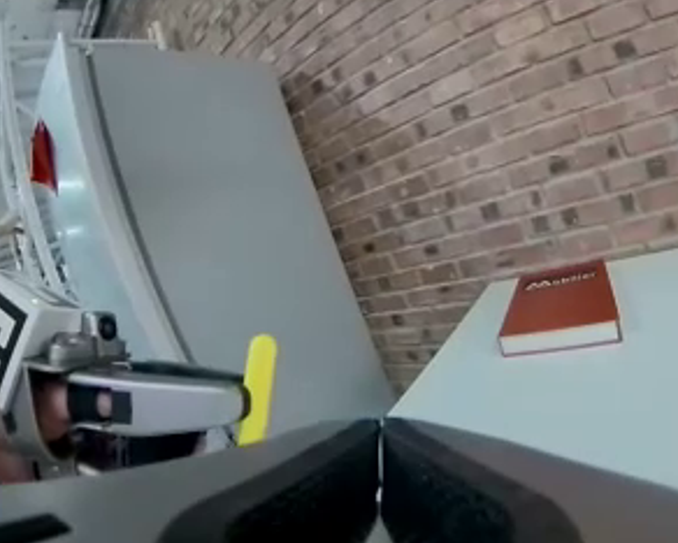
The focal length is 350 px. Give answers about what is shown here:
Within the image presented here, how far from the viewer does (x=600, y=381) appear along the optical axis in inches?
13.27

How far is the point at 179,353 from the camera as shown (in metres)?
0.626

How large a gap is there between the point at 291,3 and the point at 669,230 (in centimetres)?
114.1

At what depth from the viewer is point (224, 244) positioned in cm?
73.5

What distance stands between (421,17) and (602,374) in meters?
0.808

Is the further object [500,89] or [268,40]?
[268,40]

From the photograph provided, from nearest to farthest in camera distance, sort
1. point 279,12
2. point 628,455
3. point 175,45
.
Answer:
point 628,455 → point 279,12 → point 175,45

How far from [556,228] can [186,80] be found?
889 millimetres

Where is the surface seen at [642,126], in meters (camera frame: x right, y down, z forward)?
(0.575, -0.277, 0.492)

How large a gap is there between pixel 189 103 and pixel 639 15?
0.945 meters

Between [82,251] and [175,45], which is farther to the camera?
[175,45]

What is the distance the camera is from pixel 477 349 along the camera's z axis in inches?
21.38

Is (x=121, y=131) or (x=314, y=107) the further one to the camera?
(x=314, y=107)

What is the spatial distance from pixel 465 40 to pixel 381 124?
0.290 meters

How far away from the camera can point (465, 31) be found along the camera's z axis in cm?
63.8

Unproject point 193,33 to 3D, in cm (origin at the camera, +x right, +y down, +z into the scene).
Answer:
(-59.7, -92.2, 118.5)

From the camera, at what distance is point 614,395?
306 millimetres

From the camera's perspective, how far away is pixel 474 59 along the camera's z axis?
2.130 feet

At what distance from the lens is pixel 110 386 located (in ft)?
0.596

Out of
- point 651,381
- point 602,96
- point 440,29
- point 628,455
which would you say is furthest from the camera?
point 440,29

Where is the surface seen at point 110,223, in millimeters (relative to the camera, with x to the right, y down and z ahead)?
(-398, -77, 562)

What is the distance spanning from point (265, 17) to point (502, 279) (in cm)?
105.1

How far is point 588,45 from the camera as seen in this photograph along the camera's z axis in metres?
0.499
